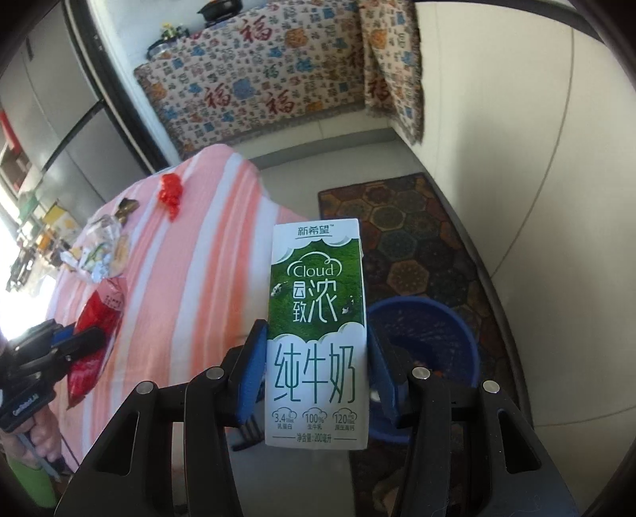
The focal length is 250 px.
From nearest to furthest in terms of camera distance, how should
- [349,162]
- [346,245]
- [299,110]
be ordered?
[346,245]
[299,110]
[349,162]

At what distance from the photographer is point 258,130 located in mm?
977

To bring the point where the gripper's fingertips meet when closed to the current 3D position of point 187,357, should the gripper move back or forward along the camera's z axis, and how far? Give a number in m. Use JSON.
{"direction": "forward", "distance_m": 0.073}

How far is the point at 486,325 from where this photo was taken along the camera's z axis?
556mm

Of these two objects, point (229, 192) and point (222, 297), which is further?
point (229, 192)

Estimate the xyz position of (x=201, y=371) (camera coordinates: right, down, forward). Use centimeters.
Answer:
(-10.3, 9.8, 19.2)

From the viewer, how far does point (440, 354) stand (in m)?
0.466

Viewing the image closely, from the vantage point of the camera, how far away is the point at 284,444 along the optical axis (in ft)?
0.280

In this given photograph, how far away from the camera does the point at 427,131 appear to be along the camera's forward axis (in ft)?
2.273

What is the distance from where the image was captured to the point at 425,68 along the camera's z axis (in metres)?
0.510

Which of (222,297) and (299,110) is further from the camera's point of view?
(299,110)

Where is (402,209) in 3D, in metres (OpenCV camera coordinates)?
(0.325, -0.203, 0.860)

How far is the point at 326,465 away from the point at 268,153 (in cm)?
126.1

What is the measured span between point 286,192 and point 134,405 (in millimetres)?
1072

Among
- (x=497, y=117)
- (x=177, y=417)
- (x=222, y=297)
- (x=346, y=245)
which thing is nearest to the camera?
(x=177, y=417)

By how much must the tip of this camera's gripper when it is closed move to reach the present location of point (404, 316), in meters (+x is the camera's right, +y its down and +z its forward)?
(0.178, 0.068, 0.331)

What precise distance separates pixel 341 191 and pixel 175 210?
75.6 cm

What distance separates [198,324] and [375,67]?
1.020 m

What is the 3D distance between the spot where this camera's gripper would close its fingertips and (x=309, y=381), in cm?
3.6

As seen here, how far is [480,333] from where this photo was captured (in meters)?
0.550

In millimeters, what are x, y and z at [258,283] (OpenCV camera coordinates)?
(-56, 19, 240)

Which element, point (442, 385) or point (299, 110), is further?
point (299, 110)

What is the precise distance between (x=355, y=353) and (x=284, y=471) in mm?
630

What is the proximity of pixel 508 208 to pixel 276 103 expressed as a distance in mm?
938

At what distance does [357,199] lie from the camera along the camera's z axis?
3.080ft

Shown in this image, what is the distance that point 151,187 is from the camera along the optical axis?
0.441m

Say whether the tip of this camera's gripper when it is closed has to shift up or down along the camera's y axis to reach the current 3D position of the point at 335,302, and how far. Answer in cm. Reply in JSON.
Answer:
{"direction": "up", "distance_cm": 1.9}
